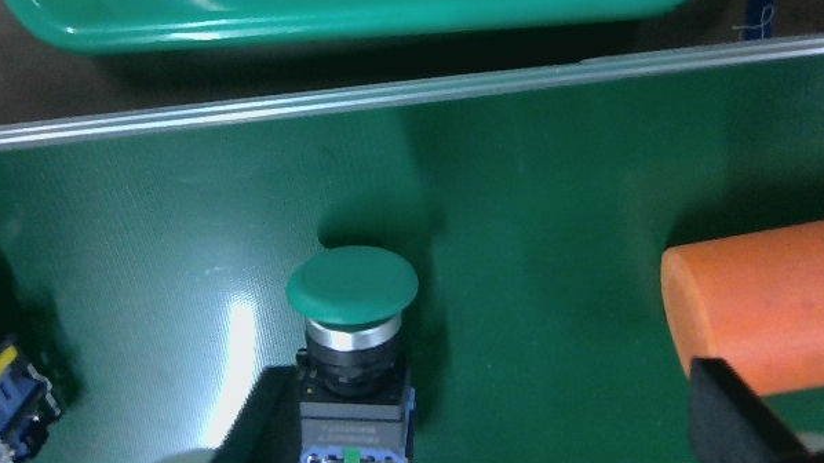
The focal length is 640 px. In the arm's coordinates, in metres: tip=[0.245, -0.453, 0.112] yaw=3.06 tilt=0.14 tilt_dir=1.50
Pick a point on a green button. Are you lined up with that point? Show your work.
Green button: pixel (349, 285)
Going straight down, the gripper lands at: (479, 288)
Error right in the picture ≈ -0.038 m
Error up in the picture ≈ 0.013 m
Picture right, in the arm's axes = (cos(yaw), sin(yaw)) = (cos(3.06), sin(3.06)) = (-0.997, 0.082)
Picture up, in the arm's axes = (-sin(yaw), cos(yaw)) = (-0.082, -0.997)
Move = error right × picture right + error up × picture up = -0.038 × (-0.997, 0.082) + 0.013 × (-0.082, -0.997) = (0.037, -0.016) m
Target = tip + move = (0.245, -0.453) + (0.037, -0.016) = (0.282, -0.469) m
Length of the move = √(0.037² + (-0.016)²) = 0.040 m
Lined up (within 0.02 m)? 0.040 ≥ 0.02, so no
